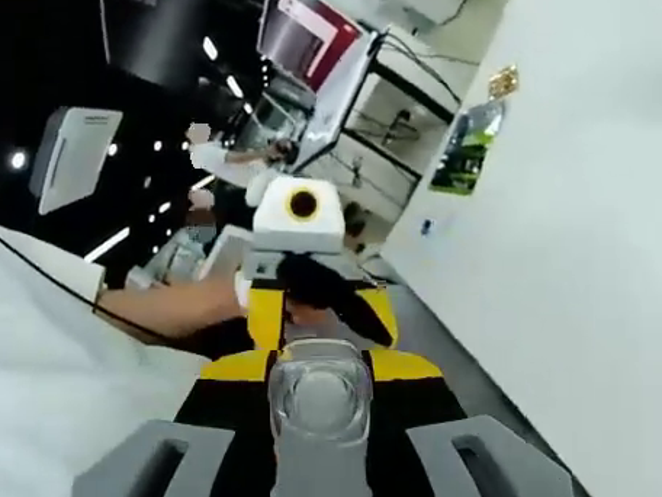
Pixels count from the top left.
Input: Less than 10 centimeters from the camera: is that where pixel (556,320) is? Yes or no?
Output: No
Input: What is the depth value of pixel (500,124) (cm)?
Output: About 34.5 centimeters
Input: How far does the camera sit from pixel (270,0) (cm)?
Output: About 48.4 centimeters
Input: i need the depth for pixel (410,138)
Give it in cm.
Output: About 208.0 centimeters
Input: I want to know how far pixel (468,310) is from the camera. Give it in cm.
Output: About 28.5 centimeters
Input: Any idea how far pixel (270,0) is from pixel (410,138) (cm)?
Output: About 176.5 centimeters
